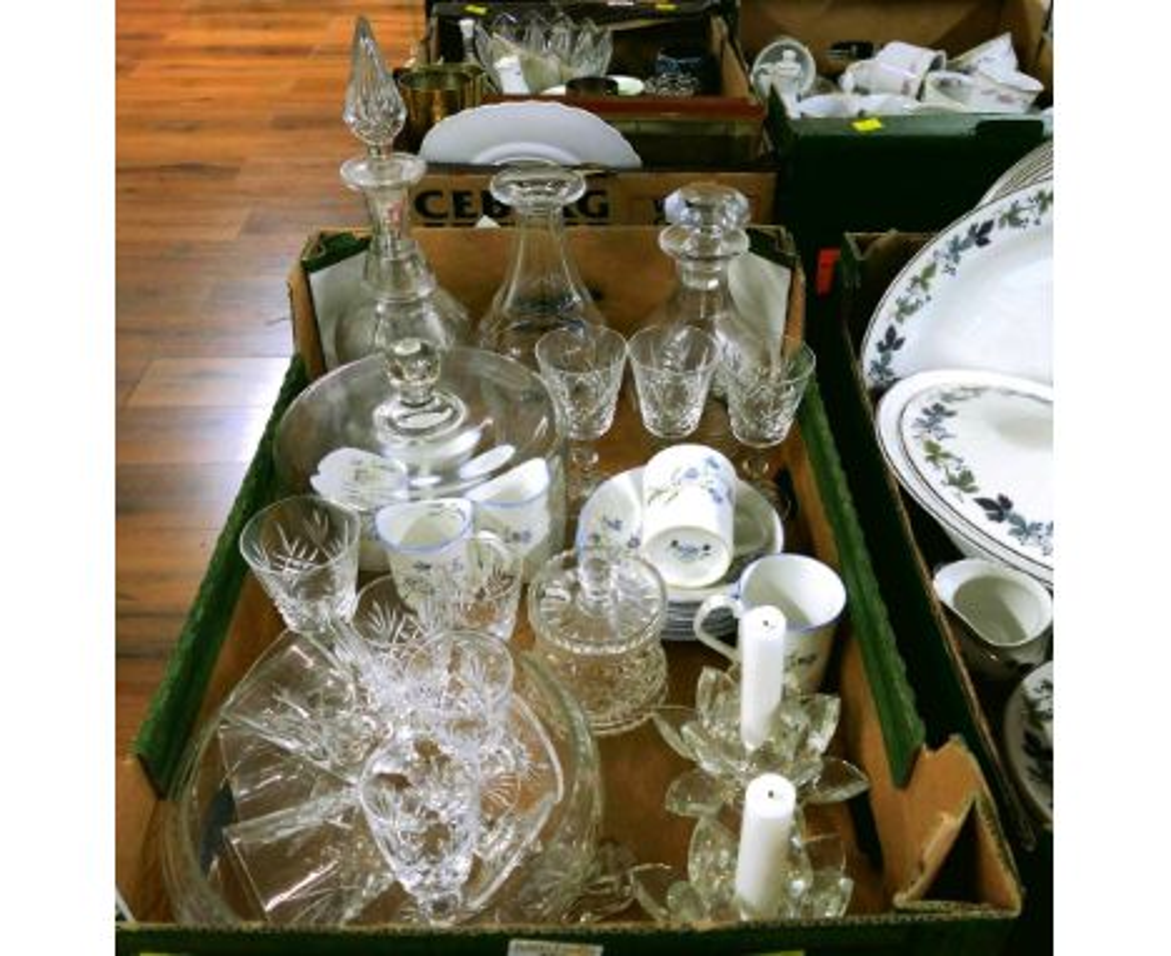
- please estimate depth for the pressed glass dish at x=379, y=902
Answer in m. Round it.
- Depth: 1.03 meters.
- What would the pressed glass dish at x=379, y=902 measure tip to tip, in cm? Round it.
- 28 centimeters end to end.
